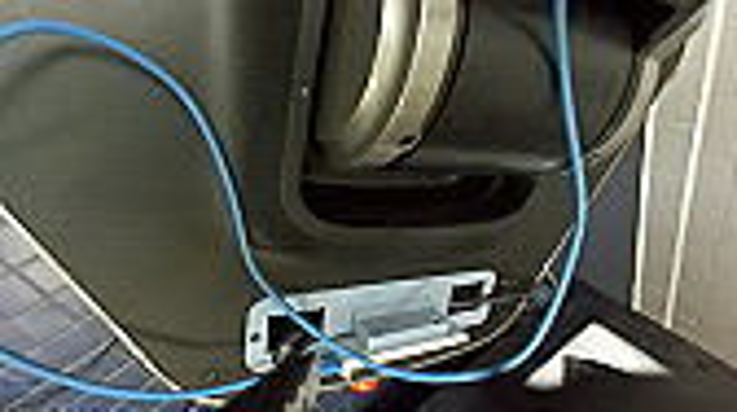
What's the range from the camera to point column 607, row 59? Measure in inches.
7.6 in
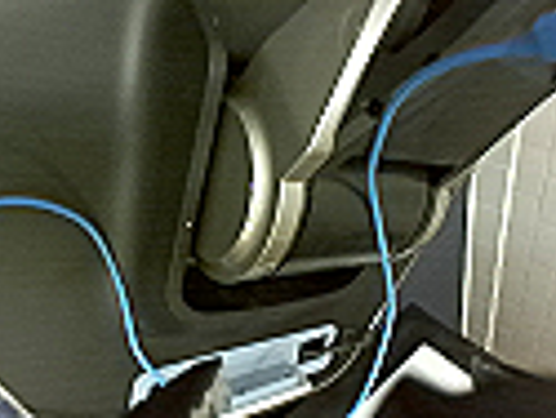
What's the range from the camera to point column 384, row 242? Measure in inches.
10.3 in
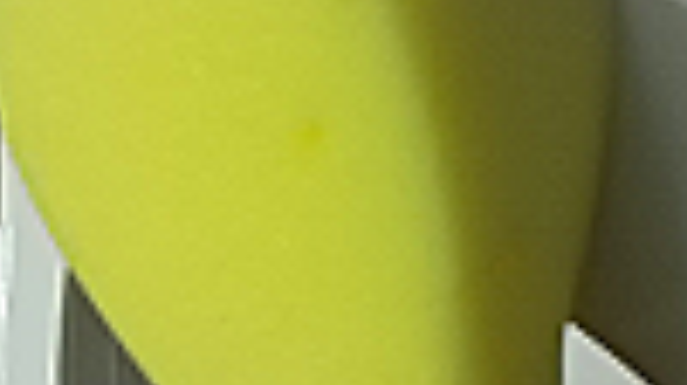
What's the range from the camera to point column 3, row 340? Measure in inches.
13.4 in
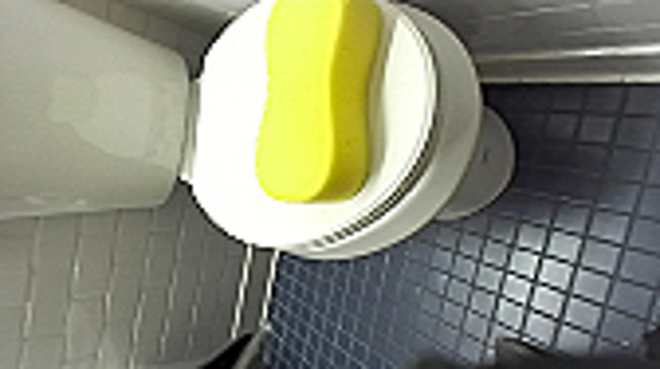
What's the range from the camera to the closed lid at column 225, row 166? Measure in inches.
22.6 in
